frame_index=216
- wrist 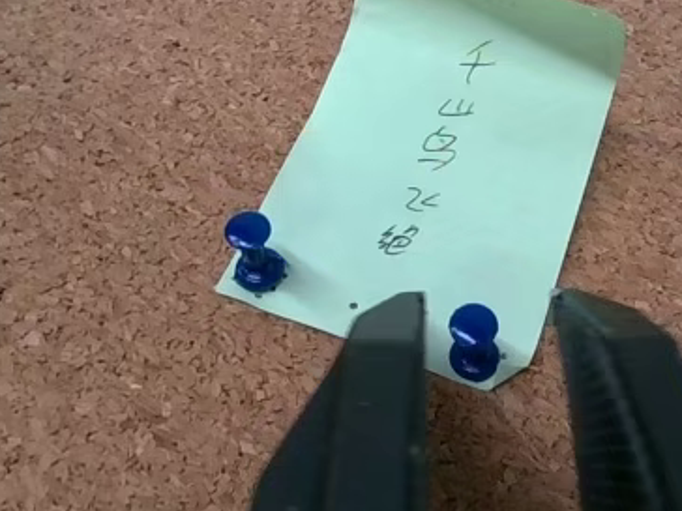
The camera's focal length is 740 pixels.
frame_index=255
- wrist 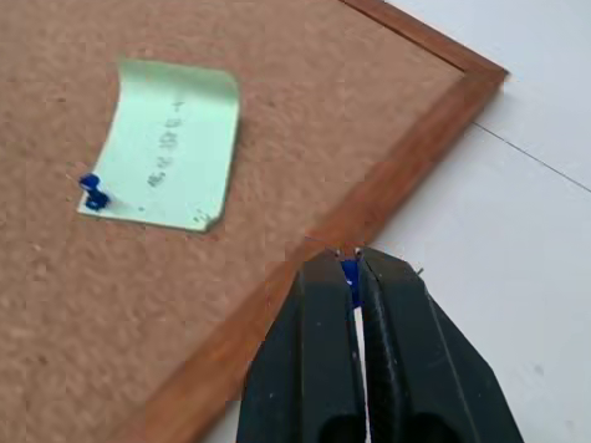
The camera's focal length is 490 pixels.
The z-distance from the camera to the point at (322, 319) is 73 millimeters.
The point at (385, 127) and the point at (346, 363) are 186 millimeters apart.
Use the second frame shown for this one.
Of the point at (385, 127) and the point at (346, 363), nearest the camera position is the point at (346, 363).
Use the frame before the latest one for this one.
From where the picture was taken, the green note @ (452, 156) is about 142 millimeters away.
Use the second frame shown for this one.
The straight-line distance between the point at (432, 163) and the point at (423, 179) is 9 millimeters.
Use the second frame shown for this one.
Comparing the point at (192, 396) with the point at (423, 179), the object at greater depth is the point at (423, 179).
